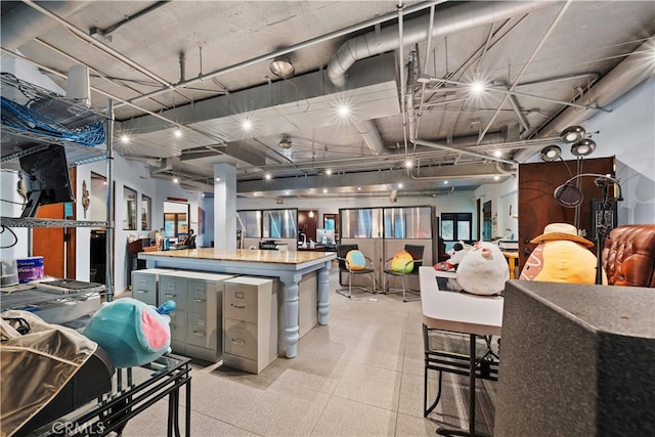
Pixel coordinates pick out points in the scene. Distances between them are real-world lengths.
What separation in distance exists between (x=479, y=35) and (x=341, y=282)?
5.05 m

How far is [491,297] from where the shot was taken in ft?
5.99

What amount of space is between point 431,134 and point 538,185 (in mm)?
1987

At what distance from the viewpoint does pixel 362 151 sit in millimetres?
5781

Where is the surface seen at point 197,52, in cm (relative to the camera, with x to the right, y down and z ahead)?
(-130, -166, 253)

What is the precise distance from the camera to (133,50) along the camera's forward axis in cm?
251

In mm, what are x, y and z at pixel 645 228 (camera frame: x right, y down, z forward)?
(2632, 85, 2094)

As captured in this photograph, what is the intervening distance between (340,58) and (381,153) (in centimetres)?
297

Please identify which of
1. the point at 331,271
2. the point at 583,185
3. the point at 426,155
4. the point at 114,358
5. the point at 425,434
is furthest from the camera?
the point at 331,271

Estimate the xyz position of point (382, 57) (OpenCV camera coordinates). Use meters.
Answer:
(0.54, -1.59, 2.51)

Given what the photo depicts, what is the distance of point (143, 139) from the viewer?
4047 millimetres

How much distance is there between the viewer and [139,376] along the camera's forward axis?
1.06 m

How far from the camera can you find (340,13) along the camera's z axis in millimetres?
2033

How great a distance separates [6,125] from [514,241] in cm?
645

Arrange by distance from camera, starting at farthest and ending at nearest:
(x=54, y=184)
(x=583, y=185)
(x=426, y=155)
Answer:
1. (x=426, y=155)
2. (x=583, y=185)
3. (x=54, y=184)

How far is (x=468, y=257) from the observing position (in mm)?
1948

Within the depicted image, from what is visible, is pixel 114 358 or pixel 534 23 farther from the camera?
pixel 534 23

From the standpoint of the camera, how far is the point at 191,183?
7.93 metres

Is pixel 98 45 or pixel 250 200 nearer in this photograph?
pixel 98 45

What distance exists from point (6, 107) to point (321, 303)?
3336 mm

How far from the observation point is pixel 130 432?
1747mm

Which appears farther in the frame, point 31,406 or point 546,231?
point 546,231

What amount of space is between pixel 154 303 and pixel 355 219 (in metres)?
4.32
